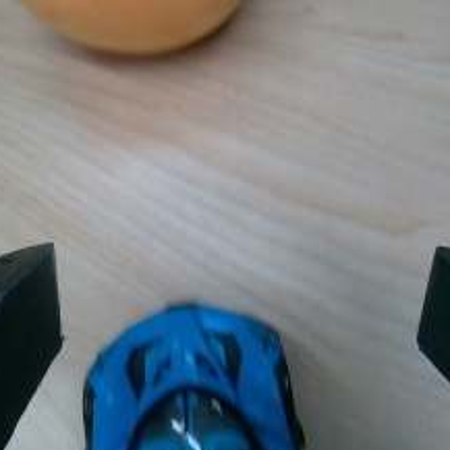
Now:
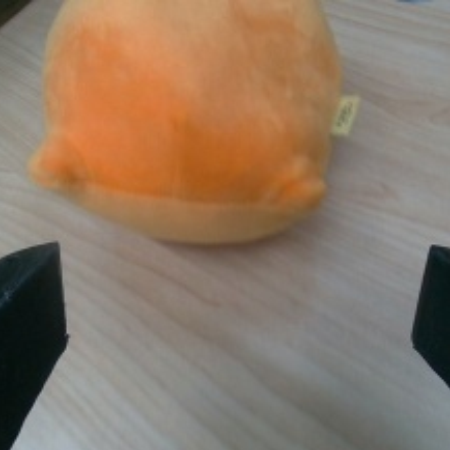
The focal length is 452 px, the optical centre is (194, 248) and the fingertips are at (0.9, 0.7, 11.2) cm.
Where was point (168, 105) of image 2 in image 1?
out of view
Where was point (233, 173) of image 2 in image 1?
out of view
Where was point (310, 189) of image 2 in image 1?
out of view
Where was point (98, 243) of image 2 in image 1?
[48, 75]
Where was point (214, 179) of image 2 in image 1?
out of view
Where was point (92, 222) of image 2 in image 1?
[41, 59]
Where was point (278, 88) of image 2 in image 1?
out of view
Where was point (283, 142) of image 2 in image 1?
out of view
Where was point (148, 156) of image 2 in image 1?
out of view
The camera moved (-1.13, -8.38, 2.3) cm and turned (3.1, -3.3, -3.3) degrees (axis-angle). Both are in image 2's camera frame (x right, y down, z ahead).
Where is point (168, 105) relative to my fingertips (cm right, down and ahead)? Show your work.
Match in image 1: out of view, so can't triangulate
Depth ≈ 15.1 cm
Right of the camera = (x - centre x) × depth / focal length = (168 - 194) × 15.1 / 452 = -0.9 cm
Down from the camera = (y - centre y) × depth / focal length = (105 - 248) × 15.1 / 452 = -4.8 cm
From the fingertips = (right, down, depth) - fingertips = (-0.9, -4.8, 15.1) - (0.9, 0.7, 11.2) = (-1.8, -5.5, 3.9) cm
Is that point where the fingertips would close? no
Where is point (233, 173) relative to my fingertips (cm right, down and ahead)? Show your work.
Match in image 1: out of view, so can't triangulate
Depth ≈ 15.8 cm
Right of the camera = (x - centre x) × depth / focal length = (233 - 194) × 15.8 / 452 = 1.4 cm
Down from the camera = (y - centre y) × depth / focal length = (173 - 248) × 15.8 / 452 = -2.6 cm
From the fingertips = (right, down, depth) - fingertips = (1.4, -2.6, 15.8) - (0.9, 0.7, 11.2) = (0.5, -3.3, 4.6) cm
Is that point where the fingertips would close? no
